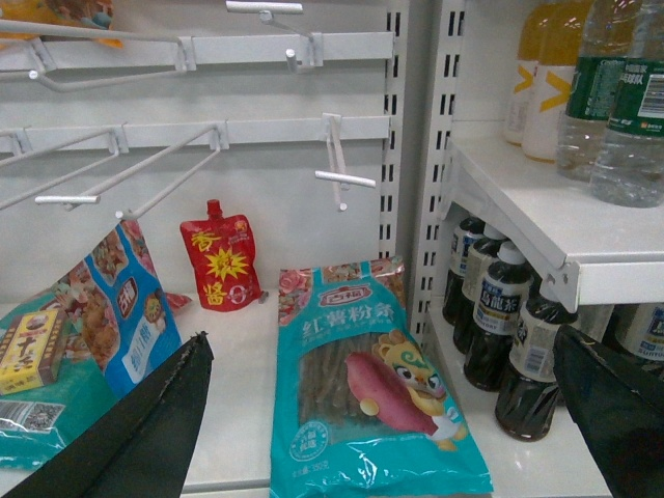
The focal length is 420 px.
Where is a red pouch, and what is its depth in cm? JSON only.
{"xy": [220, 246], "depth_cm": 60.1}
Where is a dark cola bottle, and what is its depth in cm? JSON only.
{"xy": [467, 233], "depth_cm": 60.6}
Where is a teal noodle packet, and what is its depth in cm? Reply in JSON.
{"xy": [369, 424], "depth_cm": 40.5}
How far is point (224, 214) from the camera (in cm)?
62.7
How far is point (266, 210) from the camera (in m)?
0.630
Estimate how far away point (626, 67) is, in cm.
33.3
